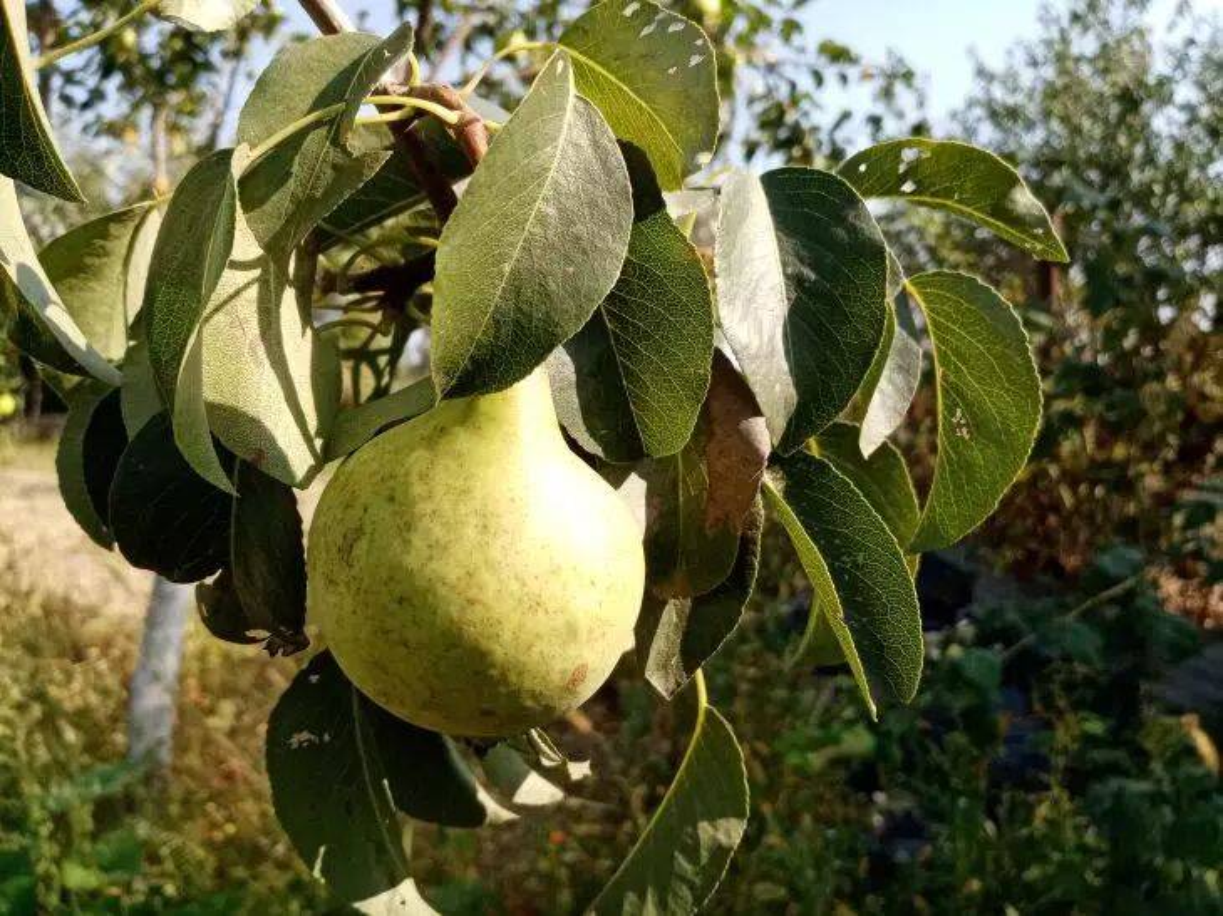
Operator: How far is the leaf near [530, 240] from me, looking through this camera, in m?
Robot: 0.365 m
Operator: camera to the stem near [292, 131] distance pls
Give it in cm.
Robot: 41.0 cm
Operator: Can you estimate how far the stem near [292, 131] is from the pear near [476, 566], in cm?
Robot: 11.3 cm
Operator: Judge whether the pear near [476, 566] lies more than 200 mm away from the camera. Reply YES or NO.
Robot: YES
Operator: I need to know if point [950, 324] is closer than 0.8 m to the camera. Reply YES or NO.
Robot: YES
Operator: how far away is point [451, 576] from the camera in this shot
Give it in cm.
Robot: 38.6 cm
